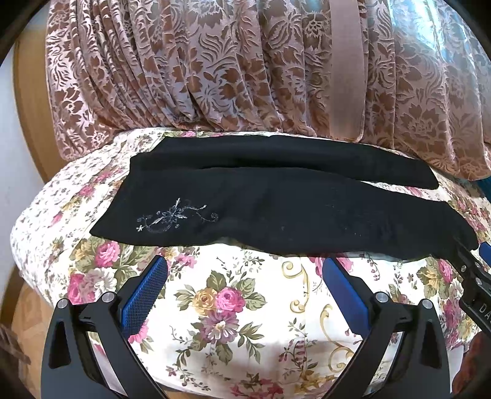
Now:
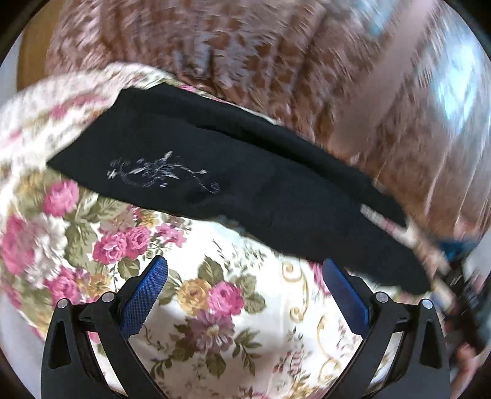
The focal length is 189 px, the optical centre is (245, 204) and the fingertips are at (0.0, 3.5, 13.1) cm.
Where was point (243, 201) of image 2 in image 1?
[240, 220]
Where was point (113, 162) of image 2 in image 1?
[139, 219]
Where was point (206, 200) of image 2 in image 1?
[208, 229]
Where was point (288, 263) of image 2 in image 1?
[288, 262]
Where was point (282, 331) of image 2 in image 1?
[283, 322]
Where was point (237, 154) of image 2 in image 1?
[234, 181]
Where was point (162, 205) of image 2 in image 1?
[178, 241]
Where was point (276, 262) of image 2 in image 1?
[276, 263]
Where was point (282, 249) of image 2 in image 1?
[282, 253]
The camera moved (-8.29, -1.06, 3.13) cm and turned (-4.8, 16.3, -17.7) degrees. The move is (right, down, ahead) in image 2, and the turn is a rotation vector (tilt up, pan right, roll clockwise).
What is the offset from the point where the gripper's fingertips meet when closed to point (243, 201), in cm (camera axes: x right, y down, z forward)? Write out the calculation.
Same point in image 1: (240, 220)
Lens distortion: small
Corrected for the turn = (240, 220) rotated by (4.8, -16.3, 17.7) degrees = (183, 194)
Disparity in x = 183 - 243 = -60 px
Pixels from centre = 183 - 245 = -62 px
Depth = (focal length * move right - pixels from centre * move ahead) / disparity = (189 * (-8.29) - (-62) * 3.13) / (-60) = (-1566.81 - (-194.06)) / (-60) = -1372.75 / (-60) = 22.9 cm
Right of the camera = (x - centre x) * depth / focal length = (243 - 245) * 22.9 / 189 = -0.2 cm
Down from the camera = (y - centre y) * depth / focal length = (201 - 204) * 22.9 / 189 = -0.4 cm
From the fingertips = (right, down, depth) - fingertips = (-0.2, -0.4, 22.9) - (0.0, 3.5, 13.1) = (-0.2, -3.9, 9.8) cm
If I closed now, would that point be between the fingertips? no
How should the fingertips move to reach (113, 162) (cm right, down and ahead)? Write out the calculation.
Same point in image 1: (139, 219)
Lens distortion: too large to triangulate
Depth by eye ~ 19.5 cm
Right of the camera ~ -17.0 cm
Down from the camera ~ -5.5 cm
From the fingertips = (right, down, depth) - fingertips = (-17.0, -5.5, 19.5) - (0.0, 3.5, 13.1) = (-17.0, -9.0, 6.4) cm
If I closed now, would that point be between the fingertips? no
